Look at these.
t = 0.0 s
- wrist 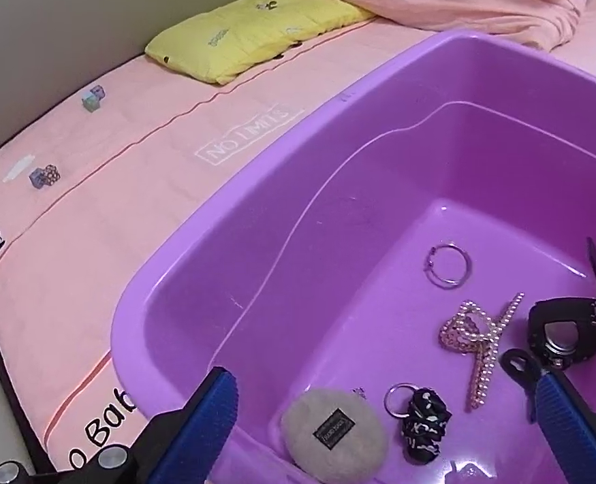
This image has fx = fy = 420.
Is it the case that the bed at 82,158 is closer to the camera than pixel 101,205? no
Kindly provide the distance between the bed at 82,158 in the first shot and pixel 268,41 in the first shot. about 0.365 m
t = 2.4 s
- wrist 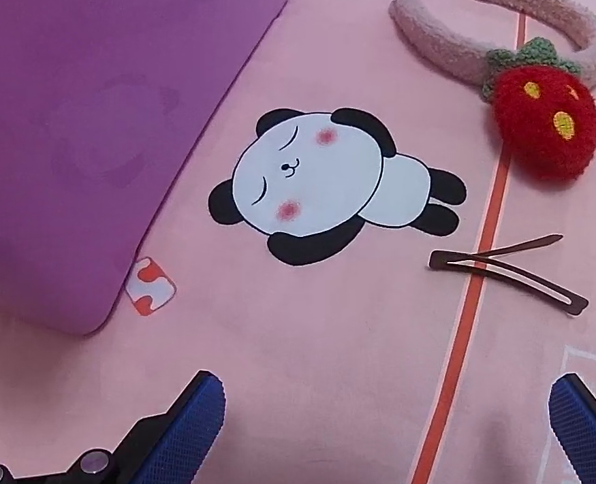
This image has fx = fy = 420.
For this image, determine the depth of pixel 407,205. about 0.188 m
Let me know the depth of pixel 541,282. about 0.151 m
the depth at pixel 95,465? about 0.071 m
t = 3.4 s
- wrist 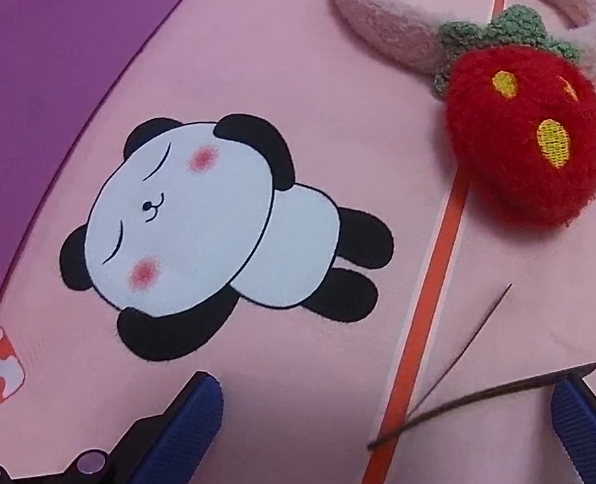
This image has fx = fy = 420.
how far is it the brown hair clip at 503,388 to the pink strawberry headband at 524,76 about 0.097 m
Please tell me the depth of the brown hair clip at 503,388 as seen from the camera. about 0.103 m
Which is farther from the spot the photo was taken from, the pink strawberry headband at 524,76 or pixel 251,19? pixel 251,19
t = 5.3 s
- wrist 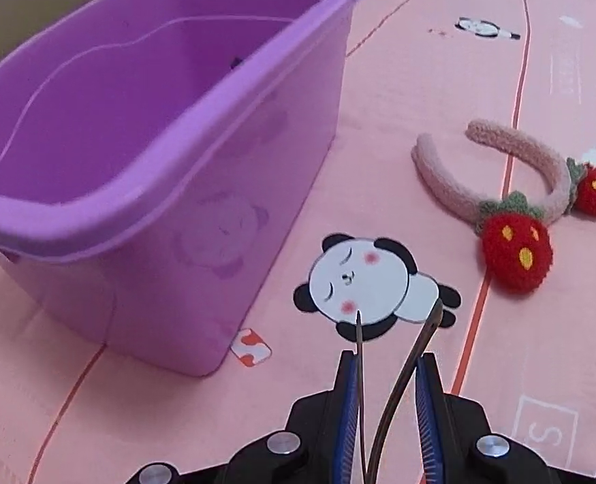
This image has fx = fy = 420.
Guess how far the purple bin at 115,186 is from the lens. about 0.128 m
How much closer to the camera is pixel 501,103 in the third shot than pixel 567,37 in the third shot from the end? 0.137 m
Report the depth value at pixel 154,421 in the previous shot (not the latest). about 0.089 m
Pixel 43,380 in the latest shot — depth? about 0.280 m
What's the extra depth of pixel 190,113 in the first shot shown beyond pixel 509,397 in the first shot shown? about 0.304 m
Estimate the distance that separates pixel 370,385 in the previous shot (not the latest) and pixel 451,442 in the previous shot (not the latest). about 0.028 m
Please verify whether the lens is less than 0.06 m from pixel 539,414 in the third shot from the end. no
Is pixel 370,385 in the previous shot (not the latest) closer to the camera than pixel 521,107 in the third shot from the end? yes
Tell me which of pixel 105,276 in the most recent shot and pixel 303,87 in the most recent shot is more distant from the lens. pixel 303,87 in the most recent shot
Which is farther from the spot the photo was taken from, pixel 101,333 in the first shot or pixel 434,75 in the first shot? pixel 101,333 in the first shot
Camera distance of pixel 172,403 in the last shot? about 0.266 m
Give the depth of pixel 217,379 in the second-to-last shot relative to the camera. about 0.118 m
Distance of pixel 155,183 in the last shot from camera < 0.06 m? no
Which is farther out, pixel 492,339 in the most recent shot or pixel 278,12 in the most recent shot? pixel 278,12 in the most recent shot
